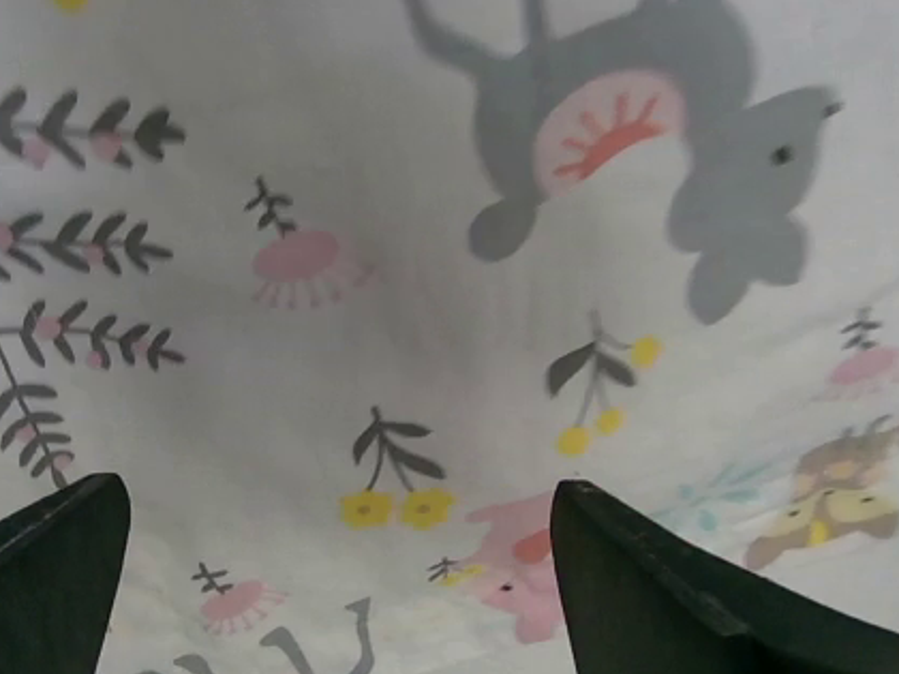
How far does the TCP still need to travel forward to reach the level of the cloth at (x=367, y=208)? In centimeters, please. Number only.
6.2
Lateral shift needed to align the end effector with the cloth at (x=367, y=208)? In centimeters, please.
right 0.4
